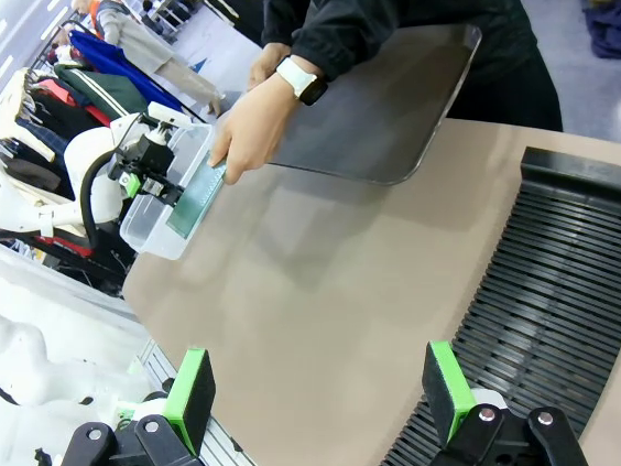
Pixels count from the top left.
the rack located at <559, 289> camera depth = 35.8 centimeters.
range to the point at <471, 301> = 43.9 centimeters.
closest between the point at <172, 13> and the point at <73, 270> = The point at <73, 270>.
